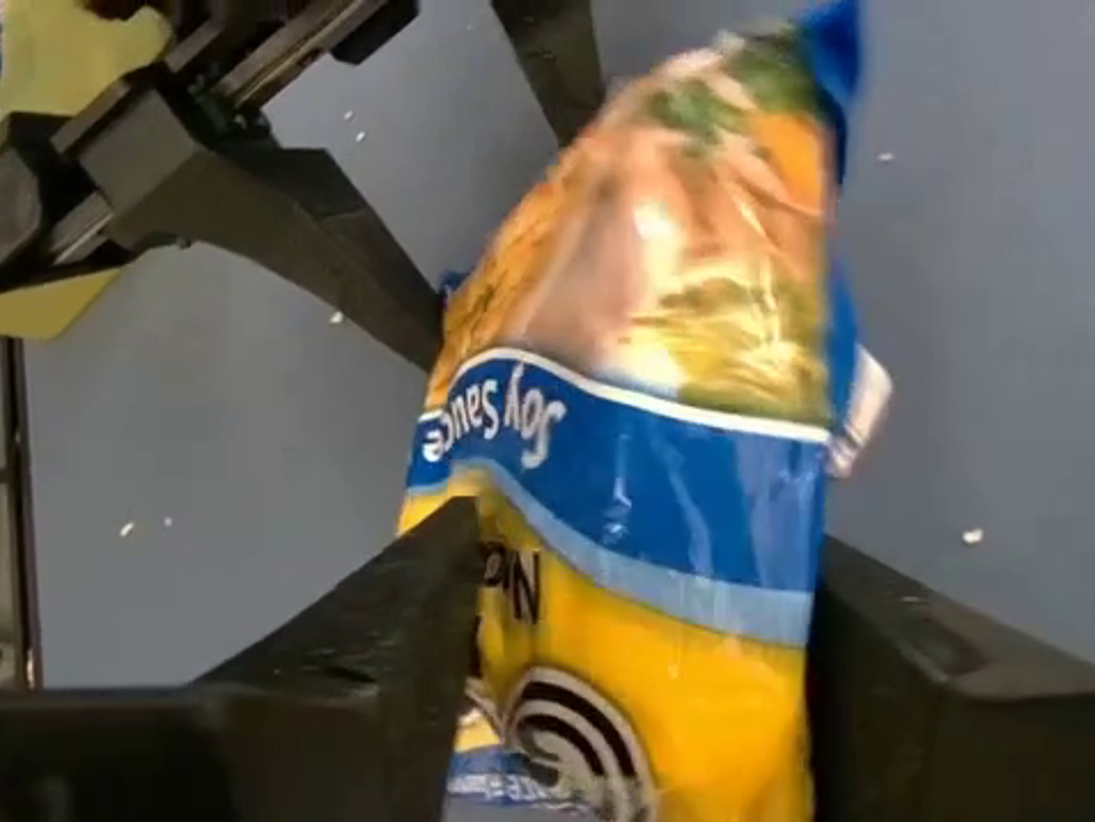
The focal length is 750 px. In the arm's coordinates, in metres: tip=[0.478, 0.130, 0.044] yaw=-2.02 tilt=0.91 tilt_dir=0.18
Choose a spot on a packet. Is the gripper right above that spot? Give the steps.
Packet: at (676, 393)
Going straight down, the gripper lands at: (624, 535)
Offset right in the picture ≈ 0.024 m
Offset up in the picture ≈ 0.008 m
Picture right, in the arm's axes = (cos(yaw), sin(yaw)) = (cos(-2.02), sin(-2.02)) = (-0.434, -0.901)
Picture up, in the arm's axes = (-sin(yaw), cos(yaw)) = (0.901, -0.434)
Move = offset right · picture right + offset up · picture up = 0.024 · (-0.434, -0.901) + 0.008 · (0.901, -0.434) = (-0.003, -0.025) m
New position = tip + move = (0.478, 0.130) + (-0.003, -0.025) = (0.475, 0.105) m
Length of the move = √((-0.003)² + (-0.025)²) = 0.025 m
Lined up (within 0.02 m)? 0.025 ≥ 0.02, so no
